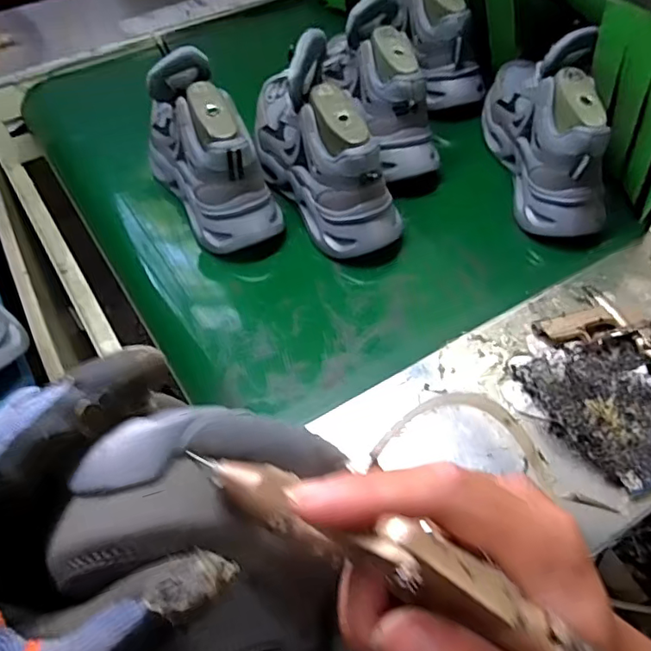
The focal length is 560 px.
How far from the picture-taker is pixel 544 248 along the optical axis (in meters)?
0.723

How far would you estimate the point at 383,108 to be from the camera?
725 millimetres

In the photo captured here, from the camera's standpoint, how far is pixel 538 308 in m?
0.603

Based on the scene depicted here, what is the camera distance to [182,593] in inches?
5.91

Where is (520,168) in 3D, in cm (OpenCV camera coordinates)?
(25.7, -19.9, 74.5)

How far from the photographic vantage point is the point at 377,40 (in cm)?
73.5

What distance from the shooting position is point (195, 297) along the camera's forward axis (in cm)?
69.5

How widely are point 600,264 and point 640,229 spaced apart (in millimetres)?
100

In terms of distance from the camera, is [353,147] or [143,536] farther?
[353,147]

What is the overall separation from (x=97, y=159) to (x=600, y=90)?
0.687 m

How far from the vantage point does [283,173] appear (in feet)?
2.454

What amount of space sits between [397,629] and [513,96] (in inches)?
30.30

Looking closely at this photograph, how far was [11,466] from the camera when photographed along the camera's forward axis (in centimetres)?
16.0

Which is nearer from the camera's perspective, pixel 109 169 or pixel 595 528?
pixel 595 528

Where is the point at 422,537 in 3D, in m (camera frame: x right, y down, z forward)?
(0.024, 0.053, 0.132)

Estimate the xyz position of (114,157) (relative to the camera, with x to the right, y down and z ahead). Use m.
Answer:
(-0.305, -0.237, 0.853)

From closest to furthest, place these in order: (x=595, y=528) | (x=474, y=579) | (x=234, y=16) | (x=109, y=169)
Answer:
(x=474, y=579)
(x=595, y=528)
(x=109, y=169)
(x=234, y=16)

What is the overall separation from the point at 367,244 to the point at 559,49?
31.5 centimetres

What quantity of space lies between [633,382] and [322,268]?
14.59 inches

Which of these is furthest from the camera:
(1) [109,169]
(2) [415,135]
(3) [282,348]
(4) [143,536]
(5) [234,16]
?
(5) [234,16]

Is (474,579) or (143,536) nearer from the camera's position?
(474,579)

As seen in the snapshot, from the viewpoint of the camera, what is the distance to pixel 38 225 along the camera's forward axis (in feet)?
3.077

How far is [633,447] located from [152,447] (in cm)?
45.9
